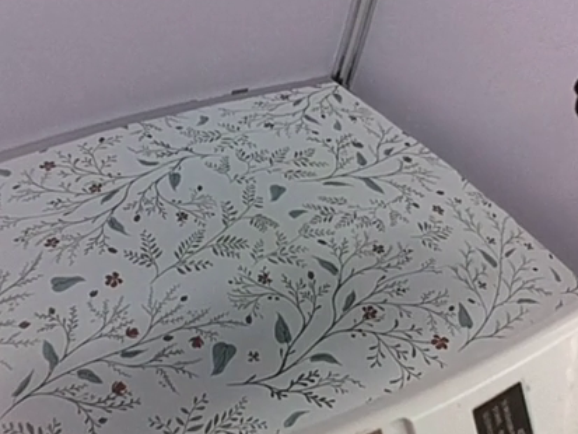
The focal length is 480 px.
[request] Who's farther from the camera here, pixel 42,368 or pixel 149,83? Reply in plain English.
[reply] I'd go with pixel 149,83.
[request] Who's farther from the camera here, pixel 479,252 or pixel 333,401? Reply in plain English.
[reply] I'd go with pixel 479,252.
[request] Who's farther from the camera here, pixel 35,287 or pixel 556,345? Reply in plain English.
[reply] I'd go with pixel 35,287.
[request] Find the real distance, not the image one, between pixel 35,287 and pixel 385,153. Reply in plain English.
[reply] Looks like 48.2 cm.
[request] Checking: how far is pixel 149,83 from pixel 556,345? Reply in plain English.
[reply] 61.5 cm
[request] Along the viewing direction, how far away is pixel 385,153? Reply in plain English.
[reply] Pixel 385,153 sits about 66.3 cm away.
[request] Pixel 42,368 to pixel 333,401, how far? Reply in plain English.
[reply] About 24.1 cm, straight-line.
